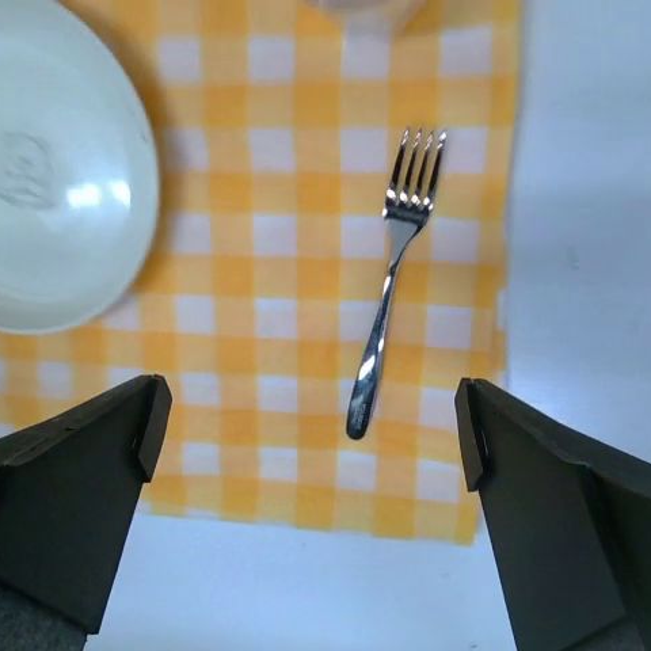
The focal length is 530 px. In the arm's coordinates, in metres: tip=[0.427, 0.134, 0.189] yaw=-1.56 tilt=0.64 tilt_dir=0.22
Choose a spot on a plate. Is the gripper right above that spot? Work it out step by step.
Plate: pixel (22, 182)
Where the gripper would land: (369, 284)
Gap right in the image ≈ -0.217 m
Gap up in the image ≈ 0.059 m
Image right, in the arm's axes = (cos(yaw), sin(yaw)) = (cos(-1.56), sin(-1.56)) = (0.011, -1.000)
Image up, in the arm's axes = (-sin(yaw), cos(yaw)) = (1.000, 0.011)
Move = gap right * image right + gap up * image up = -0.217 * (0.011, -1.000) + 0.059 * (1.000, 0.011) = (0.057, 0.218) m
Goal = tip + move = (0.427, 0.134) + (0.057, 0.218) = (0.484, 0.352) m
Length of the move = sqrt(0.057^2 + 0.218^2) = 0.225 m
Lined up (within 0.02 m)? 0.225 >= 0.02, so no
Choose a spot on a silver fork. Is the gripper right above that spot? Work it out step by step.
Silver fork: pixel (407, 210)
Where the gripper would land: (369, 284)
Gap right in the image ≈ 0.020 m
Gap up in the image ≈ 0.042 m
Image right, in the arm's axes = (cos(yaw), sin(yaw)) = (cos(-1.56), sin(-1.56)) = (0.011, -1.000)
Image up, in the arm's axes = (-sin(yaw), cos(yaw)) = (1.000, 0.011)
Move = gap right * image right + gap up * image up = 0.020 * (0.011, -1.000) + 0.042 * (1.000, 0.011) = (0.042, -0.020) m
Goal = tip + move = (0.427, 0.134) + (0.042, -0.020) = (0.469, 0.114) m
Length of the move = sqrt(0.042^2 + (-0.020)^2) = 0.047 m
Lined up (within 0.02 m)? 0.047 >= 0.02, so no
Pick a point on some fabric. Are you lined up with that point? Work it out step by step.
Fabric: pixel (281, 114)
Where the gripper would land: (369, 284)
Gap right in the image ≈ -0.051 m
Gap up in the image ≈ 0.095 m
Image right, in the arm's axes = (cos(yaw), sin(yaw)) = (cos(-1.56), sin(-1.56)) = (0.011, -1.000)
Image up, in the arm's axes = (-sin(yaw), cos(yaw)) = (1.000, 0.011)
Move = gap right * image right + gap up * image up = -0.051 * (0.011, -1.000) + 0.095 * (1.000, 0.011) = (0.094, 0.052) m
Goal = tip + move = (0.427, 0.134) + (0.094, 0.052) = (0.521, 0.186) m
Length of the move = sqrt(0.094^2 + 0.052^2) = 0.107 m
Lined up (within 0.02 m)? 0.107 >= 0.02, so no
